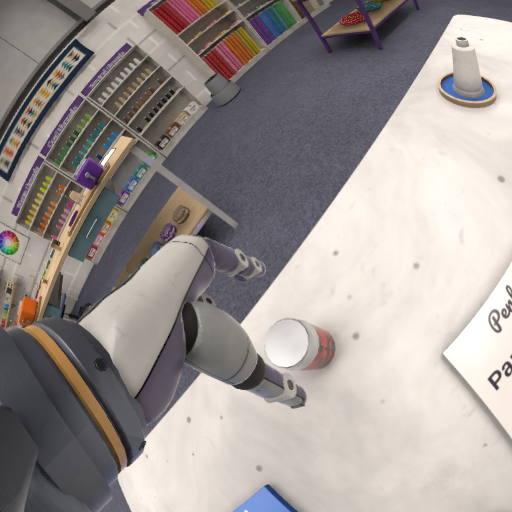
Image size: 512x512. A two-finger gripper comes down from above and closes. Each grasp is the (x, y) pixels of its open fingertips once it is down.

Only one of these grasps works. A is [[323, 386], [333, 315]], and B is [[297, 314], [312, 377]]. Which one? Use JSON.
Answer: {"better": "B", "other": "slips"}

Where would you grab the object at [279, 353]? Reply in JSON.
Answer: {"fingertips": [[291, 379], [307, 313]]}

